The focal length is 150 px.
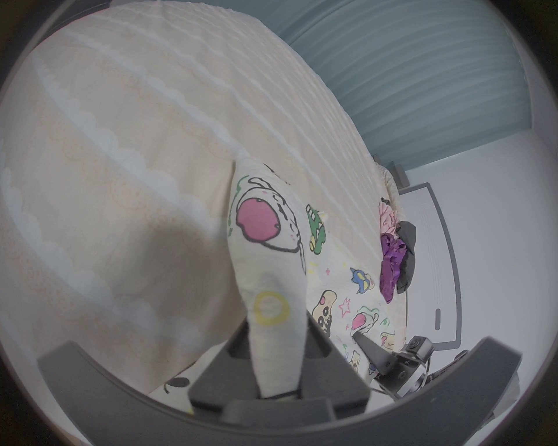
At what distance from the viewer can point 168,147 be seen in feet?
0.298

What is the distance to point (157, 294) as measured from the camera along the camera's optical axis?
2.68 inches

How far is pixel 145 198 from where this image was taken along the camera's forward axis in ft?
0.248

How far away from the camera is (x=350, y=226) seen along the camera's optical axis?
0.293m

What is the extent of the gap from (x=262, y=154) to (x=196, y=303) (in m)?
0.156

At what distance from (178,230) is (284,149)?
16.6 centimetres

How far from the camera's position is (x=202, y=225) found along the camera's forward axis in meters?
0.099

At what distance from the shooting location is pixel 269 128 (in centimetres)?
18.2

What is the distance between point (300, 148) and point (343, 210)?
0.483ft

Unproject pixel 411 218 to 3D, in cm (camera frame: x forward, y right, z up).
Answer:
(112.8, 125.6, 4.4)

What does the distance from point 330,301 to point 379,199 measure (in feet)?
2.512

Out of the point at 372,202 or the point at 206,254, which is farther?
the point at 372,202

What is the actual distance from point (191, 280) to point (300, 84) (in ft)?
1.791

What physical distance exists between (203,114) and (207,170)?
6.6cm

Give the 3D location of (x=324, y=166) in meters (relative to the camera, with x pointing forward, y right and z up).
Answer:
(0.271, 0.087, 0.108)

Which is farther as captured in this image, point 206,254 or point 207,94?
point 207,94

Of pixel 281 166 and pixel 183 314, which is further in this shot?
pixel 281 166

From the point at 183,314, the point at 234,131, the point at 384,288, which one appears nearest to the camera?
the point at 183,314

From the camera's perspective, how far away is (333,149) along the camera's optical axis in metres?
0.350

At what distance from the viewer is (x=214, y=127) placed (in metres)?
0.123

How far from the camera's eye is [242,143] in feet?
0.471

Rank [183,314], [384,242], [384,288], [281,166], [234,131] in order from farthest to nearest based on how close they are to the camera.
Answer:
[384,242] → [384,288] → [281,166] → [234,131] → [183,314]

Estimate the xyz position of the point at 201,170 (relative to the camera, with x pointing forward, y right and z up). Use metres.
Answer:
(0.107, -0.060, 0.042)
